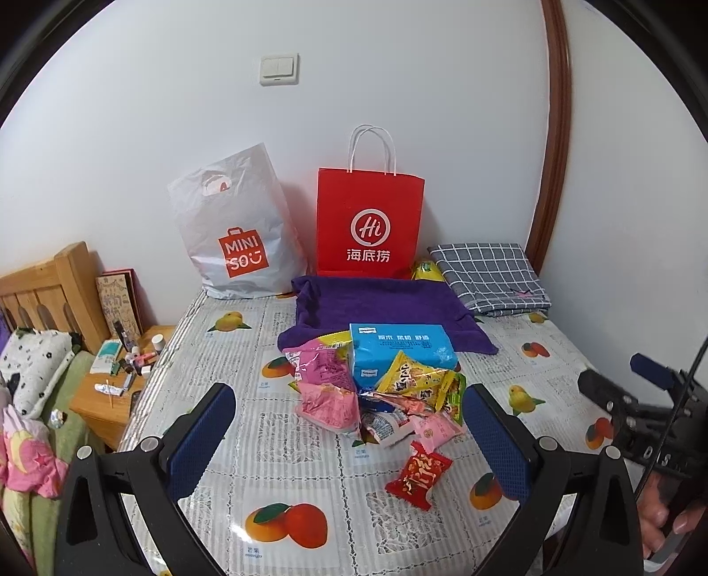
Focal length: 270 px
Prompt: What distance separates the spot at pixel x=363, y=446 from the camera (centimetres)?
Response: The camera is 29.7 cm from the spot at pixel x=363, y=446.

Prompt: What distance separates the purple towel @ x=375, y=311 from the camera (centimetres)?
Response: The camera is 56.3 cm from the purple towel @ x=375, y=311.

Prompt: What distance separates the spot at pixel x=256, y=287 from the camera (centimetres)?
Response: The camera is 56.9 cm from the spot at pixel x=256, y=287.

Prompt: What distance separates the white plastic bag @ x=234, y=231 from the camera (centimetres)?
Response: The camera is 48.8 cm from the white plastic bag @ x=234, y=231.

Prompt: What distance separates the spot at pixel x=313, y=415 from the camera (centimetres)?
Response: The camera is 29.4 cm from the spot at pixel x=313, y=415.

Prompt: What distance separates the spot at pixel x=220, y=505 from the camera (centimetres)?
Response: The camera is 20.8 cm from the spot at pixel x=220, y=505.

